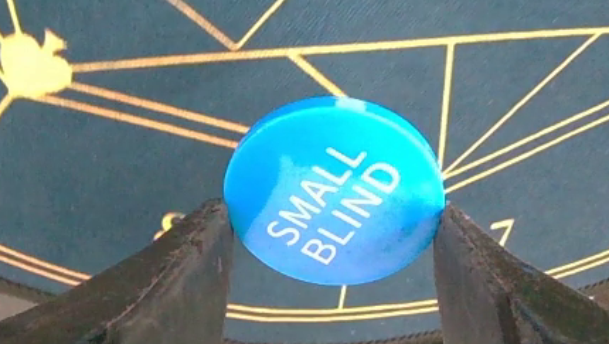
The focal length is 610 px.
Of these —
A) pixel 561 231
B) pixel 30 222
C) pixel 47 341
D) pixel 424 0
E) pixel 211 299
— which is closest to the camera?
pixel 47 341

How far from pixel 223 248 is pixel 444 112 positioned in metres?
0.127

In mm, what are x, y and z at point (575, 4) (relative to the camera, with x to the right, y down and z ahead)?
(100, -62, 217)

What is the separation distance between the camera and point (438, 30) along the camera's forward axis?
21.5cm

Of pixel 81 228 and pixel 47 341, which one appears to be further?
pixel 81 228

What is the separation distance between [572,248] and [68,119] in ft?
0.738

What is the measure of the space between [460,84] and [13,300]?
0.196 m

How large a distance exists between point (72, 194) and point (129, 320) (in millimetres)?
164

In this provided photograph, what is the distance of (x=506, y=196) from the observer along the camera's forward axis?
26.0cm

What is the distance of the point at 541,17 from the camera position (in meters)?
0.218

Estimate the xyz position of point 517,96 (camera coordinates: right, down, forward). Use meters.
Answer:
(0.084, -0.030, 0.234)

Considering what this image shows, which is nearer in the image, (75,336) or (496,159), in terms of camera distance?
(75,336)

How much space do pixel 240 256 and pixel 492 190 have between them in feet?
0.360

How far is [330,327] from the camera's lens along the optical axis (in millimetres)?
285

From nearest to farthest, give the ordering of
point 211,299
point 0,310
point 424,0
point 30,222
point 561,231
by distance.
point 211,299, point 424,0, point 30,222, point 0,310, point 561,231

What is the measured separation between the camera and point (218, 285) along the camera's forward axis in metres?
0.132

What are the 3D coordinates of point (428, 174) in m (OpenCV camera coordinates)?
(0.027, 0.000, 0.132)

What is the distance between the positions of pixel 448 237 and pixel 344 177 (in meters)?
0.025

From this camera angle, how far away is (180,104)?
217mm

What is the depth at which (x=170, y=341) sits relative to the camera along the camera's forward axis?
0.097 m

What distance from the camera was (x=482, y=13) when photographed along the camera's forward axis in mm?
214

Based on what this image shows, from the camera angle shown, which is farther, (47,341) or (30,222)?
(30,222)

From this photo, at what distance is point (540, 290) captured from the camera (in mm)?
89
